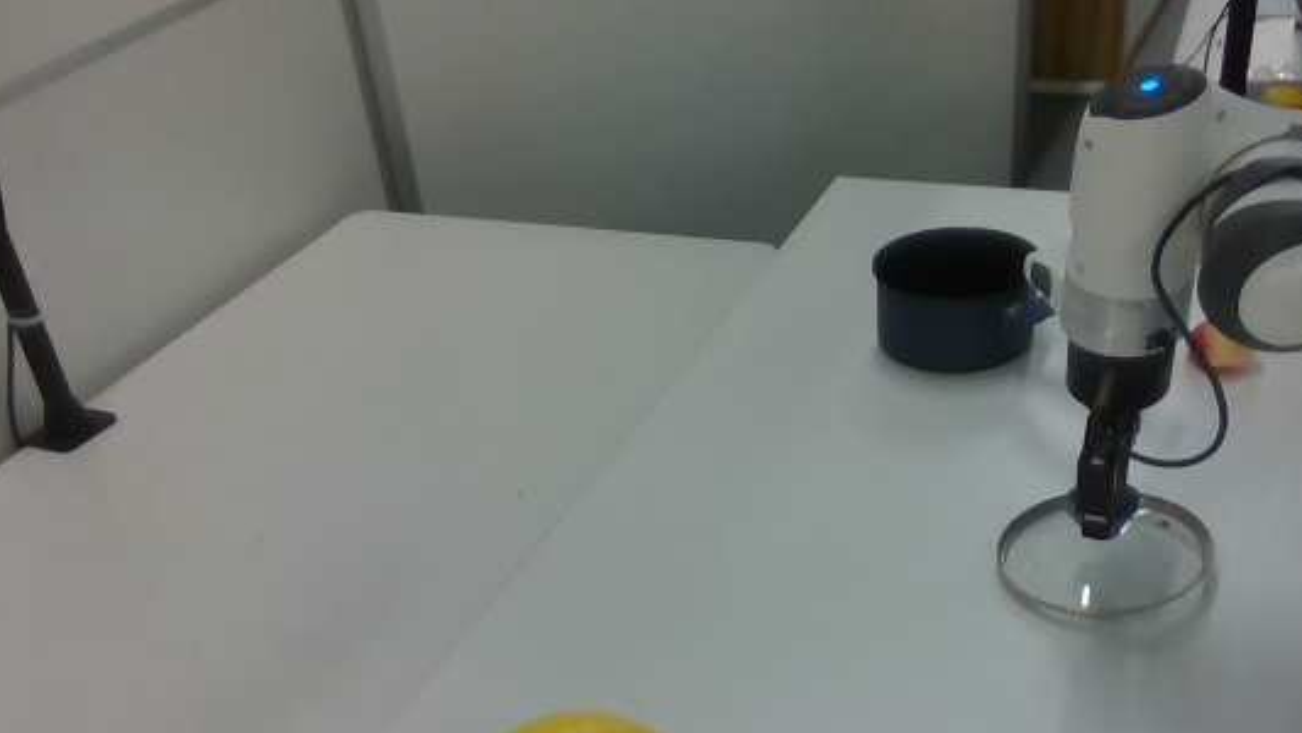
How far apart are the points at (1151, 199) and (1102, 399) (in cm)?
16.7
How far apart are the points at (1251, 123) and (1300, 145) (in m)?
0.03
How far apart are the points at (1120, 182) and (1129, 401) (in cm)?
17.9
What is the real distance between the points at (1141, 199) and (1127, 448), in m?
0.22
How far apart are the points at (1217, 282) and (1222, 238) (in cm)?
2.6
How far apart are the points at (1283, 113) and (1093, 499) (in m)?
0.30
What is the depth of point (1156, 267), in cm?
98.4
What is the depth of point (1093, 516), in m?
1.14
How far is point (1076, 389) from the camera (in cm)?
108.2
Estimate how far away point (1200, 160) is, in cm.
94.0
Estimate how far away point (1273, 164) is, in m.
0.92
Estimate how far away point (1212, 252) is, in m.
0.90
